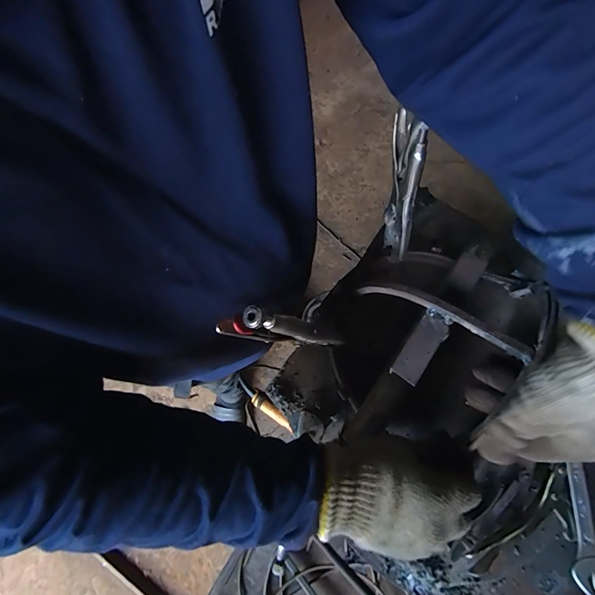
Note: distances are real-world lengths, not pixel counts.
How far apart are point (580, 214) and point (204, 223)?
229 mm

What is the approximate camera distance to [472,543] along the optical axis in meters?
0.355

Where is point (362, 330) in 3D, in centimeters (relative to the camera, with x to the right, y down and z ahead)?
(7.7, 3.9, 41.6)

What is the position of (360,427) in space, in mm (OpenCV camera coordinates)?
(64, 132, 356)

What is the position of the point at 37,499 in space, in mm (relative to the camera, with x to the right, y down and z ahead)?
(-153, 119, 205)

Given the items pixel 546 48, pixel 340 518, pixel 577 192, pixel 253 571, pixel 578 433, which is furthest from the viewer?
pixel 253 571

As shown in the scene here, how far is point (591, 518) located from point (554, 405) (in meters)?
0.255

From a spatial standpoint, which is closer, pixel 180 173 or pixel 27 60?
pixel 27 60

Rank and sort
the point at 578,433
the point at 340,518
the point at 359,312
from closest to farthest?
1. the point at 578,433
2. the point at 340,518
3. the point at 359,312

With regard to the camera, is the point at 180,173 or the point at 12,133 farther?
the point at 180,173

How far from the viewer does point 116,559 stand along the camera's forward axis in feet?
3.375

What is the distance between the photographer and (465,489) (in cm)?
27.8

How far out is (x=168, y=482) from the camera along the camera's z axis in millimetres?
238

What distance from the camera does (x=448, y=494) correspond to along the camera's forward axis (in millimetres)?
271

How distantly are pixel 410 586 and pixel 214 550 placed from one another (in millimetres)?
914

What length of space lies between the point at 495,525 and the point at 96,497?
0.380 meters

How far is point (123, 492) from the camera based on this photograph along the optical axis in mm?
222

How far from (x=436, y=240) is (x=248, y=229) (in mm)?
301

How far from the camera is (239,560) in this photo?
24.14 inches

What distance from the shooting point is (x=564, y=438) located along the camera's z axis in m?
0.241

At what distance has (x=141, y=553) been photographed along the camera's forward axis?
1049 mm

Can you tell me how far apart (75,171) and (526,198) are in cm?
26.2

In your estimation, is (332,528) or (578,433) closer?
(578,433)
